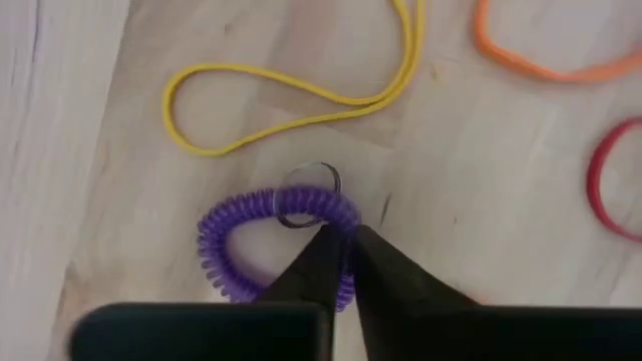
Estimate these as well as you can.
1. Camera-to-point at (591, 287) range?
11.2 cm.
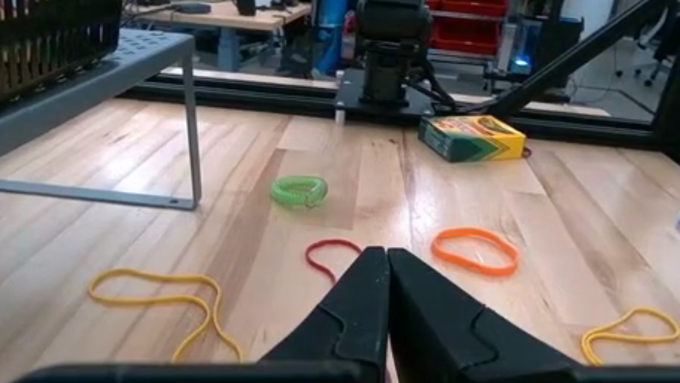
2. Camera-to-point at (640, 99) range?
355.1 cm.
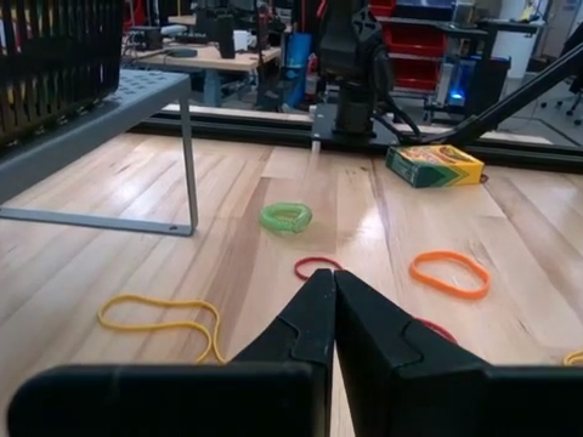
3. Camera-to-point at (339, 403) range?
21.2 cm.
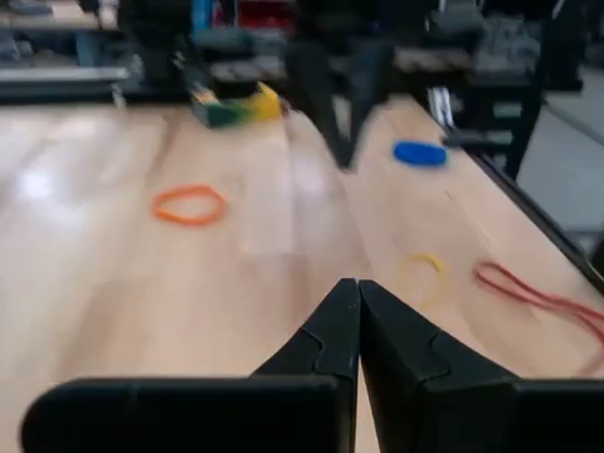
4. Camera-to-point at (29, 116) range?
53.8 cm.
